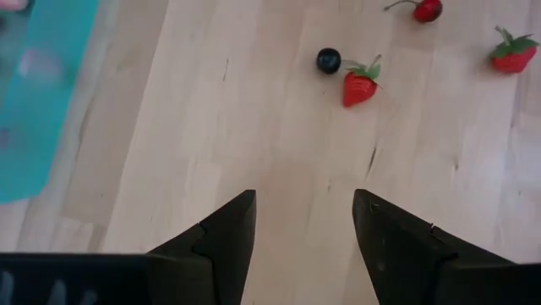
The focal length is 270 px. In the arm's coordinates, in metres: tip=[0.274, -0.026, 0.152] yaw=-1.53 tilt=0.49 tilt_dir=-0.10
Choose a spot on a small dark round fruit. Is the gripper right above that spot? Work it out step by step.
Small dark round fruit: at (330, 58)
Where the gripper would land: (272, 197)
Gap right in the image ≈ 0.054 m
Gap up in the image ≈ 0.133 m
Image right, in the arm's axes = (cos(yaw), sin(yaw)) = (cos(-1.53), sin(-1.53)) = (0.041, -0.999)
Image up, in the arm's axes = (-sin(yaw), cos(yaw)) = (0.999, 0.041)
Move = gap right × image right + gap up × image up = 0.054 × (0.041, -0.999) + 0.133 × (0.999, 0.041) = (0.135, -0.048) m
Goal = tip + move = (0.274, -0.026) + (0.135, -0.048) = (0.409, -0.074) m
Distance to move = √(0.135² + (-0.048)²) = 0.143 m
Lined up (within 0.02 m)? 0.143 ≥ 0.02, so no
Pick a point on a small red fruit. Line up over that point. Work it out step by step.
Small red fruit: at (513, 53)
Where the gripper would land: (272, 197)
Gap right in the image ≈ 0.236 m
Gap up in the image ≈ 0.137 m
Image right, in the arm's axes = (cos(yaw), sin(yaw)) = (cos(-1.53), sin(-1.53)) = (0.041, -0.999)
Image up, in the arm's axes = (-sin(yaw), cos(yaw)) = (0.999, 0.041)
Move = gap right × image right + gap up × image up = 0.236 × (0.041, -0.999) + 0.137 × (0.999, 0.041) = (0.147, -0.230) m
Goal = tip + move = (0.274, -0.026) + (0.147, -0.230) = (0.421, -0.256) m
Distance to move = √(0.147² + (-0.230)²) = 0.273 m
Already lined up (within 0.02 m)? 0.273 ≥ 0.02, so no
